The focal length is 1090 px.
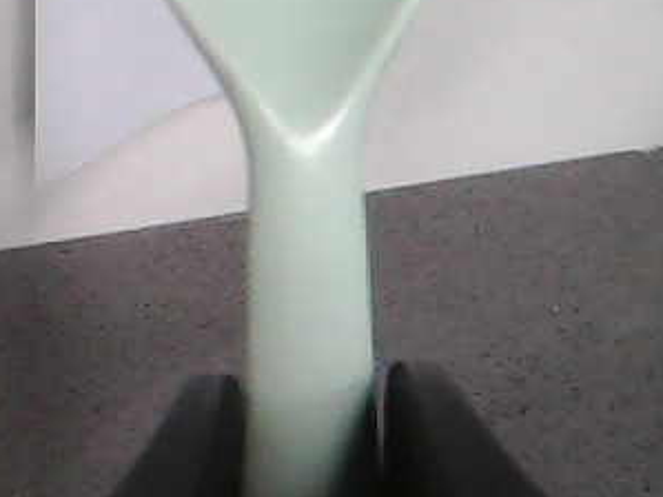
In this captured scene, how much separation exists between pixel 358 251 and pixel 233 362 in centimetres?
47.8

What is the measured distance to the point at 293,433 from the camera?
0.338ft

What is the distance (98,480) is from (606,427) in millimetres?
265

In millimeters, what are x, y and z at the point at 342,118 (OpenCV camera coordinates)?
(1, -14, 116)

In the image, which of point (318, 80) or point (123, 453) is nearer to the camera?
point (318, 80)

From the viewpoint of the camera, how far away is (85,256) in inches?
24.36

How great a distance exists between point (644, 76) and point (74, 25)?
1.290 ft

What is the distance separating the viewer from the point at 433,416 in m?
0.10

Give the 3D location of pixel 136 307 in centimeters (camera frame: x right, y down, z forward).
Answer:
(-10.7, 3.2, 60.1)

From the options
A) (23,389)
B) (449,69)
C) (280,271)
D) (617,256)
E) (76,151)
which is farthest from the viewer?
(617,256)

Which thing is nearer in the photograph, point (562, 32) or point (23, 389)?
point (23, 389)

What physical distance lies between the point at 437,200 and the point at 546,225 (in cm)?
7.0

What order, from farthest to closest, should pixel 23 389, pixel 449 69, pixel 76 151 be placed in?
pixel 449 69
pixel 23 389
pixel 76 151

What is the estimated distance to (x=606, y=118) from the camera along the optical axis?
0.72m

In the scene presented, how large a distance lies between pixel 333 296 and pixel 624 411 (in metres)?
0.52

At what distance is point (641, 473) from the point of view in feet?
1.89

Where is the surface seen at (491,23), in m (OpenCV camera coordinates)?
(0.092, -0.129, 0.620)

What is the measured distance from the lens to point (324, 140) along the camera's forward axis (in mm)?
115

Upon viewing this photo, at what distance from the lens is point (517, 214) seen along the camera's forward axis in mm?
696

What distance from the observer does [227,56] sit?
117 mm

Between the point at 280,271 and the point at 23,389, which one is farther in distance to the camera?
the point at 23,389

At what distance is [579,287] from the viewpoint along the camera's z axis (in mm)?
661

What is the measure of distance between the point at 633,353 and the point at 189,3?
553mm
